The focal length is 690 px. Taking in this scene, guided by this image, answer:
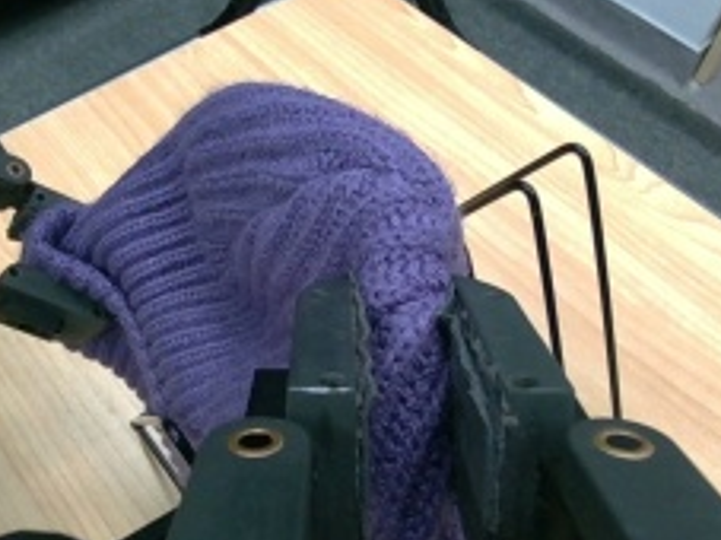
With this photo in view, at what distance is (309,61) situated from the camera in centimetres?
51.1

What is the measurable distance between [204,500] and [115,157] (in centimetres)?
42.9

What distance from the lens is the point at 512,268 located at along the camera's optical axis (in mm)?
414

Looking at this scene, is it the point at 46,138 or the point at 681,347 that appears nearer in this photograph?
the point at 681,347

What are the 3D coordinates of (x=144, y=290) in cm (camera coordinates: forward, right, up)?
(18.1, -5.7, -0.6)

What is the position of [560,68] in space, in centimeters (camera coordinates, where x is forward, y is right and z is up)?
(142.6, 40.6, 41.0)

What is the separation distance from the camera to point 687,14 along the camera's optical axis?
1330 mm

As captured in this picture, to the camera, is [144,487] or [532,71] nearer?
[144,487]

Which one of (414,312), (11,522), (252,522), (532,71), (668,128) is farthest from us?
(532,71)

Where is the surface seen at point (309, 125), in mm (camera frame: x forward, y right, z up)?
(137, -10, 29)

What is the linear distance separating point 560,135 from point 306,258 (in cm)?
39.4

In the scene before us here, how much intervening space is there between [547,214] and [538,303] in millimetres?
69

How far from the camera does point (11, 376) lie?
1.182 feet

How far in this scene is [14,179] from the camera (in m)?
0.214

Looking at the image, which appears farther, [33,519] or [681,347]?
[681,347]

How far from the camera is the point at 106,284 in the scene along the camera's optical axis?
201 mm

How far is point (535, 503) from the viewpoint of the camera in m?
0.076

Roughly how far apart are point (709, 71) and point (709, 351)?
1.179m

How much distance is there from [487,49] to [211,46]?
3.453 feet

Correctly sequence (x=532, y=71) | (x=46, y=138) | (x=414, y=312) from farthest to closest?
(x=532, y=71)
(x=46, y=138)
(x=414, y=312)

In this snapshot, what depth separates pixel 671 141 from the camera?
1311 mm

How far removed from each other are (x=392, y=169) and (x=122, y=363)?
0.478 ft

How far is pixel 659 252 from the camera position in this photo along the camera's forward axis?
424mm
